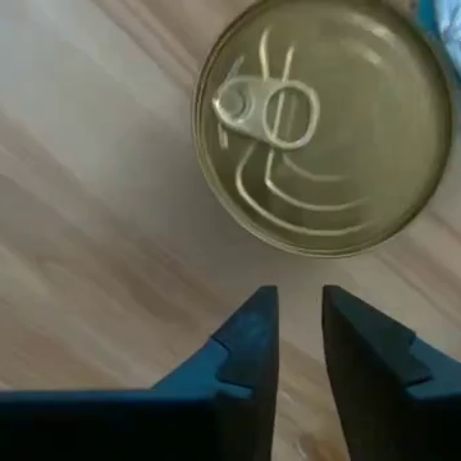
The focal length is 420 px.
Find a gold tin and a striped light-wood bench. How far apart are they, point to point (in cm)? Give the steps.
Gold tin: pixel (325, 118), depth ~ 13.6 cm
Striped light-wood bench: pixel (4, 192), depth ~ 15.2 cm
Offset across the image ~ 11.8 cm
Depth offset = 15.2 - 13.6 = 1.6 cm
Straight-line distance = sqrt(offset across the image**2 + depth offset**2) = sqrt(11.8**2 + 1.6**2) = 11.9 cm
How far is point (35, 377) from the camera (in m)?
0.16
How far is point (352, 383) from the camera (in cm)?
8.0
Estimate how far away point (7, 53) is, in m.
0.15
